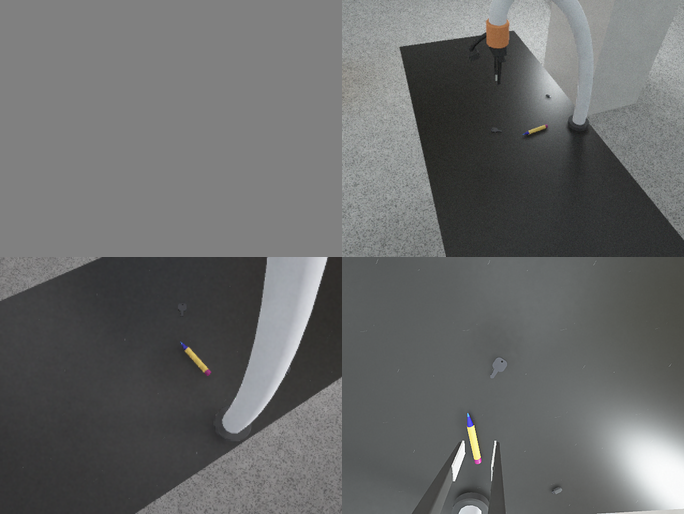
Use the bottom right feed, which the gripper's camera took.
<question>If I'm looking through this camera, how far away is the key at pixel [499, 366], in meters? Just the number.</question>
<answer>0.362</answer>
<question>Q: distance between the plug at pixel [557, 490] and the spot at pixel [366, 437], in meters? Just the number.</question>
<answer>0.449</answer>
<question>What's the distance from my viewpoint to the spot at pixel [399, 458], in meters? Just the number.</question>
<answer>0.415</answer>
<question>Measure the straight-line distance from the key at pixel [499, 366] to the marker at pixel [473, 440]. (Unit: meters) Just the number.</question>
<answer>0.167</answer>
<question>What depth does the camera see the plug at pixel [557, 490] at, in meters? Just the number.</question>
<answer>0.457</answer>
